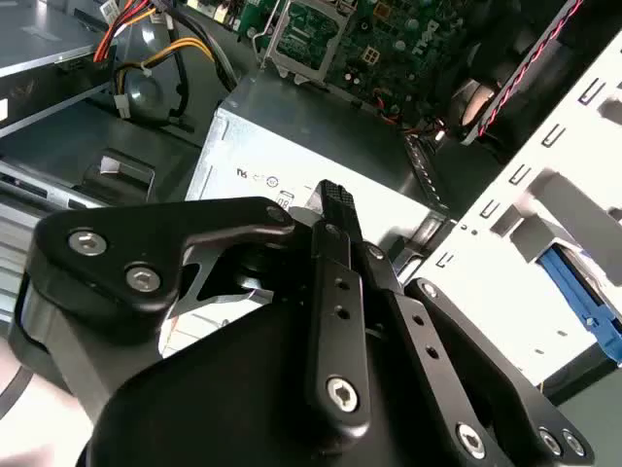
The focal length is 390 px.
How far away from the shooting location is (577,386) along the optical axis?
177.0 centimetres

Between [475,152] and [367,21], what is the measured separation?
0.432ft

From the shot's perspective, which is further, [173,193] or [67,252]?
[173,193]

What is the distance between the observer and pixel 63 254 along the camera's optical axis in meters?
0.068

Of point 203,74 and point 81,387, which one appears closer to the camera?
point 81,387

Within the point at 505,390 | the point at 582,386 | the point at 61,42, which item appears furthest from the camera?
the point at 582,386

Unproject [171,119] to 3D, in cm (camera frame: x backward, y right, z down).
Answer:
(-34.5, -12.5, -10.1)

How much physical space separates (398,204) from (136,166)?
0.149 meters

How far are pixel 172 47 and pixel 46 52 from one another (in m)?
0.075

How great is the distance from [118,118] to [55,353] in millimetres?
308

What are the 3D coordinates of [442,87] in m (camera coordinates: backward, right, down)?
(-0.261, 0.091, -0.099)

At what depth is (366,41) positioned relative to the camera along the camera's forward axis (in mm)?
292

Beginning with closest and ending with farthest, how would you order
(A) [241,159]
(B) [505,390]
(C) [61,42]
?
(B) [505,390] → (A) [241,159] → (C) [61,42]

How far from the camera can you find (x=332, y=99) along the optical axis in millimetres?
308

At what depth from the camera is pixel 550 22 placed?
6.87 inches

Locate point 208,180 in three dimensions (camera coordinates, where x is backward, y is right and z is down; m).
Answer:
(-0.213, -0.056, -0.028)

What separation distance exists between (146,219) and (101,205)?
152 millimetres

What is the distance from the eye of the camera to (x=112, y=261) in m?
0.072

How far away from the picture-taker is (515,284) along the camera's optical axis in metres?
0.448

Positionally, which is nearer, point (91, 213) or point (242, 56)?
point (91, 213)

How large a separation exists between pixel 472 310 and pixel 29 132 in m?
0.475

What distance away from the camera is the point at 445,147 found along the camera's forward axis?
28.7 centimetres

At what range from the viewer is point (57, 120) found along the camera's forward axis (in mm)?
287
